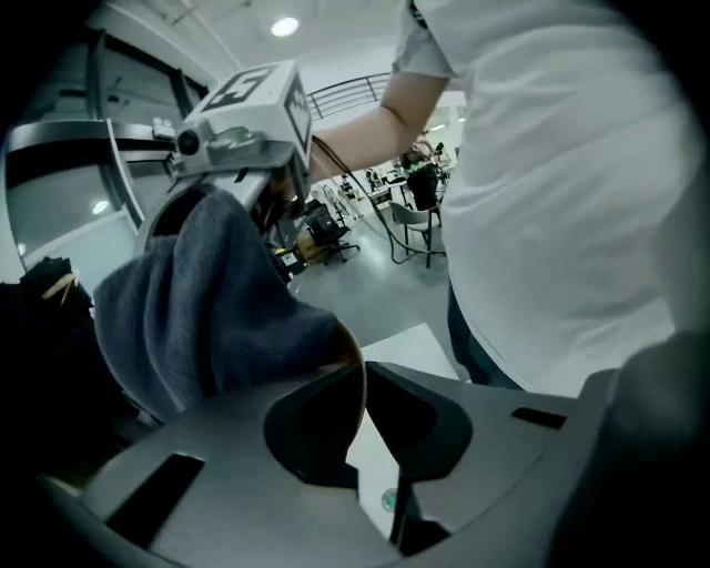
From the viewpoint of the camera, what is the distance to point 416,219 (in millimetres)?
1596

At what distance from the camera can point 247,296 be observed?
7.1cm

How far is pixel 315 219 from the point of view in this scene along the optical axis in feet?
8.981

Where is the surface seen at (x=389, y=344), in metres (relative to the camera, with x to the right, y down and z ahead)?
(0.079, 0.158, 0.406)

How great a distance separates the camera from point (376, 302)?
1.834 m

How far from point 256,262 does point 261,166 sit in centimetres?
7.5

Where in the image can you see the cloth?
[200,311]

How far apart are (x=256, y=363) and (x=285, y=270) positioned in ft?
10.317

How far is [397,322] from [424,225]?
104.4 centimetres

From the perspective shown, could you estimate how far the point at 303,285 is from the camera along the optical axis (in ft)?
8.911

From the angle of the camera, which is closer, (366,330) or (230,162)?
(230,162)

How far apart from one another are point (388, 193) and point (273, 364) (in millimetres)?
3914

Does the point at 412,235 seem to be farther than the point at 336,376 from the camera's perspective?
Yes

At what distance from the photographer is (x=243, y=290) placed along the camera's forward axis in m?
0.069

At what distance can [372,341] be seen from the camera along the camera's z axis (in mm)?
1491

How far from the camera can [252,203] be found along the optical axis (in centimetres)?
9.3

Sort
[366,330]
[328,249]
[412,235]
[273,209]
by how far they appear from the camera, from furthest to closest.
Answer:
1. [328,249]
2. [412,235]
3. [366,330]
4. [273,209]

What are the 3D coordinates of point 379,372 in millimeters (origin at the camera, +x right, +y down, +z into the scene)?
(10, 42, 72)
